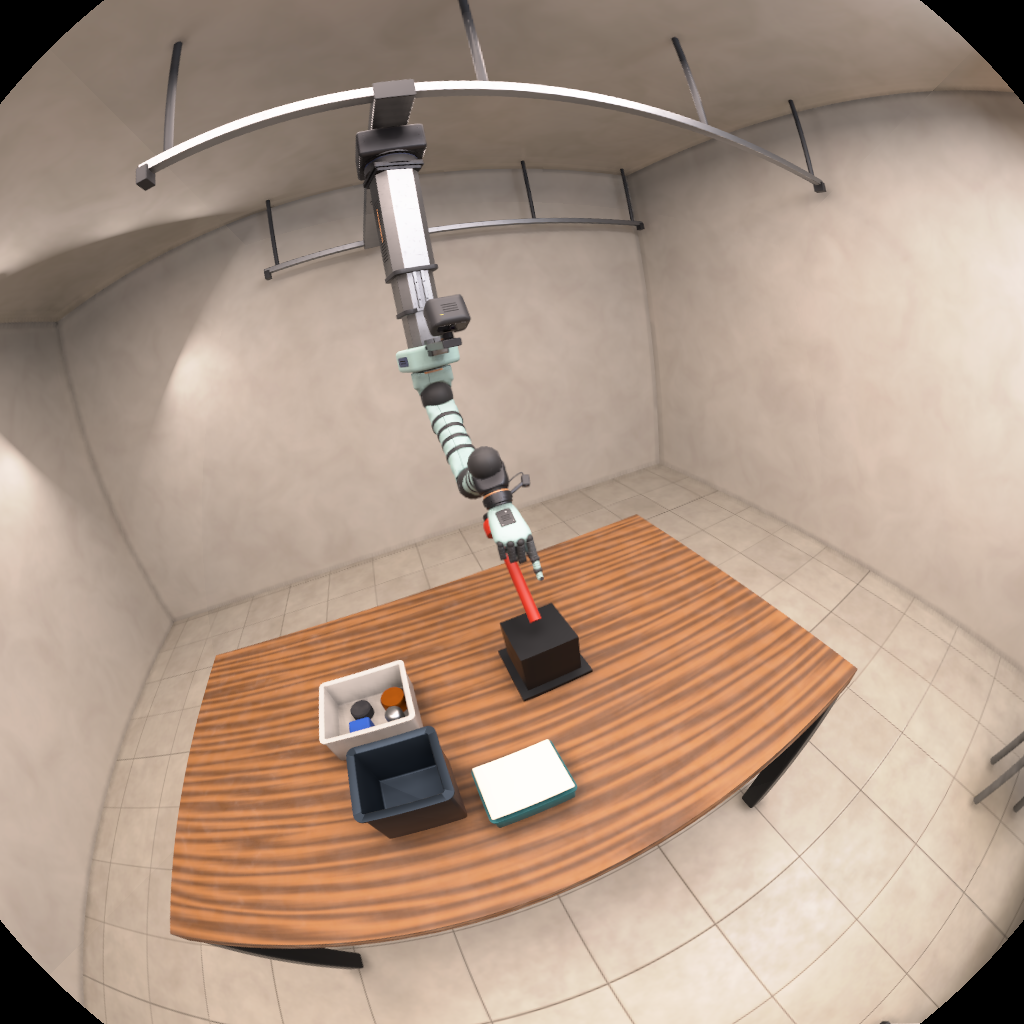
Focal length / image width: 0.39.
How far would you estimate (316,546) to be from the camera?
3036mm

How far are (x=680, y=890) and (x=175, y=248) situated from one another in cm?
458.8

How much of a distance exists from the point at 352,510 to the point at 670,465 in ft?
10.085

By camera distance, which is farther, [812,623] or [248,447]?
[248,447]

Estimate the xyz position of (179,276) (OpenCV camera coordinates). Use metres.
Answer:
(-2.472, -1.751, 1.810)

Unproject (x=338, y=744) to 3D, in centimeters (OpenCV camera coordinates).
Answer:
(-37.9, 50.8, 70.1)

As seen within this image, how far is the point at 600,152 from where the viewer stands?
2122mm

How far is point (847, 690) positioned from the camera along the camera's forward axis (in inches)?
50.41

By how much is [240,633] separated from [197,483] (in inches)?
49.00

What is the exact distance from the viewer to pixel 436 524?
3362mm

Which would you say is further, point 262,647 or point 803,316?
point 803,316

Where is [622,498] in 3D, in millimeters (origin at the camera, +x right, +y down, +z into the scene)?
(989, -121, 3438)

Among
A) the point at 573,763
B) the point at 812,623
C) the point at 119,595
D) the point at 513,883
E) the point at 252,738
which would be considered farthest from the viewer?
the point at 119,595

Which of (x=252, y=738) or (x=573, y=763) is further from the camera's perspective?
(x=252, y=738)

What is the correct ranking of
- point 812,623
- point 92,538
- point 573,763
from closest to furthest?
point 573,763, point 812,623, point 92,538

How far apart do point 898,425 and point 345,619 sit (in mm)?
2952

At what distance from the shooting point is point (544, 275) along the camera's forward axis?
2.844m

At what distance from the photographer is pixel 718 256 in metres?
2.273

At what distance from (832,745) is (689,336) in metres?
3.132

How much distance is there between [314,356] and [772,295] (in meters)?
3.291

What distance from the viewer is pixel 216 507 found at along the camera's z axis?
2585mm

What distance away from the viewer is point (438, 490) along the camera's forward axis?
128.06 inches

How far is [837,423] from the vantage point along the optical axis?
75.08 inches
